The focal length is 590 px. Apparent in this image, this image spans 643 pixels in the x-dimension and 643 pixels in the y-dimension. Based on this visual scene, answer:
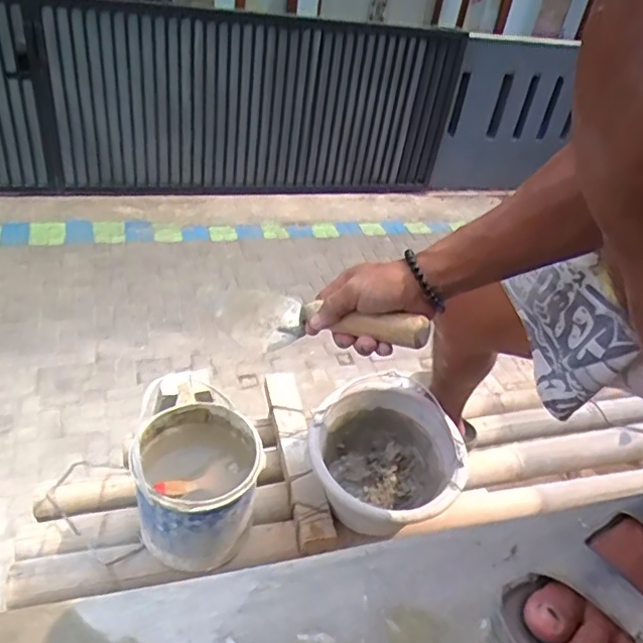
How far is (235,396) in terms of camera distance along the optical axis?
288.3cm

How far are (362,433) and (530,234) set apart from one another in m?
0.59

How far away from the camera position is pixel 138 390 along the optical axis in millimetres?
2840

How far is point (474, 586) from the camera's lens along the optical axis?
39.2 centimetres

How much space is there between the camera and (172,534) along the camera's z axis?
0.80 m

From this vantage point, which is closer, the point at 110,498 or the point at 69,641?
the point at 69,641

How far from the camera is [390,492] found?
975mm

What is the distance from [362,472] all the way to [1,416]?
2191 mm

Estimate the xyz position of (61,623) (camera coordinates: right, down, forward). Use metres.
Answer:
(-0.148, 0.172, 0.335)

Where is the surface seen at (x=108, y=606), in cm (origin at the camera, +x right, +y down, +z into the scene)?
(-12.6, 16.8, 34.7)

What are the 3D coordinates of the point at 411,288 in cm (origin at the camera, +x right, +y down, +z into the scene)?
(8.0, -2.9, 52.3)

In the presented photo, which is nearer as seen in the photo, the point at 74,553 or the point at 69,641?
the point at 69,641

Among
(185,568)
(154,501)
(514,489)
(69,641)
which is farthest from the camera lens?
(514,489)

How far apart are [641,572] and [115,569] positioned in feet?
2.38

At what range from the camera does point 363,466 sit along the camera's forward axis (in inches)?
39.98

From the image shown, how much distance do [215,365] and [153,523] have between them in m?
2.12

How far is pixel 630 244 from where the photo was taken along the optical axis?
195 millimetres

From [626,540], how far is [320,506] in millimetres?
604

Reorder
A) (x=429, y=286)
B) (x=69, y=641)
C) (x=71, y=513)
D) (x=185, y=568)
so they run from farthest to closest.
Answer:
(x=71, y=513), (x=185, y=568), (x=429, y=286), (x=69, y=641)

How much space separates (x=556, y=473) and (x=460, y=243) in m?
0.75

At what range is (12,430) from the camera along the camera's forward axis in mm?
2561

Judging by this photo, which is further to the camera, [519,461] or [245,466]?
[519,461]

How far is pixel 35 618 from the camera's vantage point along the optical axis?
33.8cm
